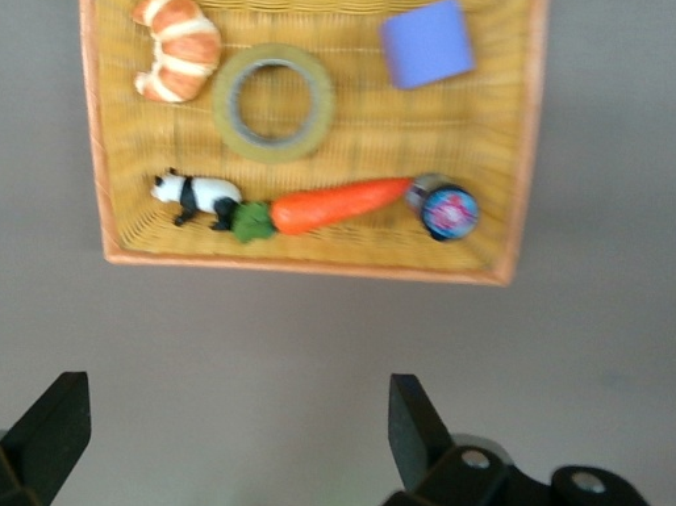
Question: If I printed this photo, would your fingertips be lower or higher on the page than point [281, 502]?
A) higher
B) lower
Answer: A

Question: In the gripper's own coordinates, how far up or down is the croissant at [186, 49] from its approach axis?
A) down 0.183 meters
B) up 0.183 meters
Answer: B

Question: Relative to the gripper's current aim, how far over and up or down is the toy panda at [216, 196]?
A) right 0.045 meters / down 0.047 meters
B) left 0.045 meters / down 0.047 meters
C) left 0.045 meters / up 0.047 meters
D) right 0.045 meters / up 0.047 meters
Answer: C

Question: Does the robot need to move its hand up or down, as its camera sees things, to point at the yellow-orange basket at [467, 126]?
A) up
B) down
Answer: A

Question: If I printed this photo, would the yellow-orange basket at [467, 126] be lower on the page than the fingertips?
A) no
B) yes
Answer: A

